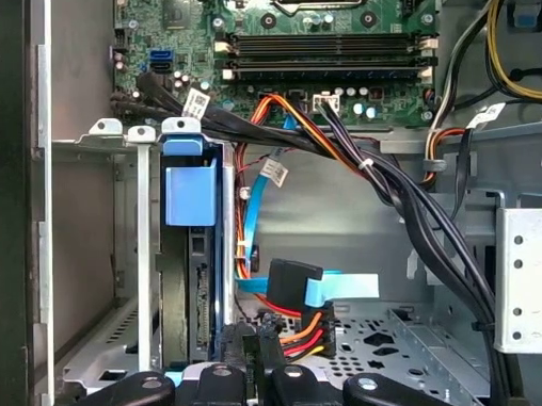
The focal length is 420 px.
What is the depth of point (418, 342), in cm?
26.4
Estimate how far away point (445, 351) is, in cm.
26.7
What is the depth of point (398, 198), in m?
0.26
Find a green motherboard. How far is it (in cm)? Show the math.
Pixel: (163, 22)
Opposite edges: (115, 21), (435, 21)
Span in the image = 435 - 115 = 320 px
True span ≈ 24.4 cm
Distance from the camera = focal length * true span / span in the image = 420 * 24.4 / 320 = 32.0 cm
